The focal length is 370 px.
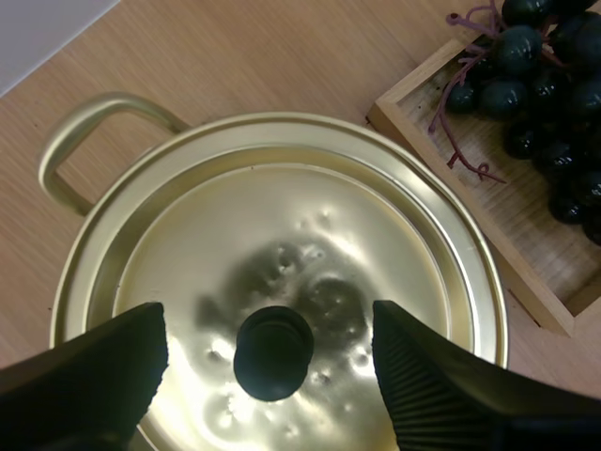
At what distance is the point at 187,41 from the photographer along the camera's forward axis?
0.218 metres

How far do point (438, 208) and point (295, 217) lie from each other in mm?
55

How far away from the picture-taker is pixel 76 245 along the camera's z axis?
0.133m

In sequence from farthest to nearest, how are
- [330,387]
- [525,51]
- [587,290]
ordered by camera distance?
1. [587,290]
2. [525,51]
3. [330,387]

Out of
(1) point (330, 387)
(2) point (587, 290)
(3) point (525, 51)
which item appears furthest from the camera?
(2) point (587, 290)

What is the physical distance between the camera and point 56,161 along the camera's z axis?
4.90 inches

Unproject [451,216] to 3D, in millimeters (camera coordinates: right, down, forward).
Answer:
(56, -3, 141)

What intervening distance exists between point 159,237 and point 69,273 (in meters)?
0.034

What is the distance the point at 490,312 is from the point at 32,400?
141mm

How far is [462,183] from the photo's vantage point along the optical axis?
0.673 feet

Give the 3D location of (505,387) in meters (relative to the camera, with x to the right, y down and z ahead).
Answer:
(0.033, 0.027, 0.061)

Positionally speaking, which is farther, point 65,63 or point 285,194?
point 65,63

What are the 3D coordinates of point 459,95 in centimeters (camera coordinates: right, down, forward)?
(7.8, -6.7, 18.7)

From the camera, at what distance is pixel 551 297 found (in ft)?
0.618

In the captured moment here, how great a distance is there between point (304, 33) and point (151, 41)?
0.303 ft

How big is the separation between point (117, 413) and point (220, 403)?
5.6 cm

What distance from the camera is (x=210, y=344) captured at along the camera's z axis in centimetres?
13.5

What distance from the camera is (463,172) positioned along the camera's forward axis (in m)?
0.205

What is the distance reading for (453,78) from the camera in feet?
0.613

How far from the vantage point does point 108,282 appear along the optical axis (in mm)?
138

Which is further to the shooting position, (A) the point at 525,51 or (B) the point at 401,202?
(A) the point at 525,51

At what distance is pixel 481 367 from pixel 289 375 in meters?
0.059
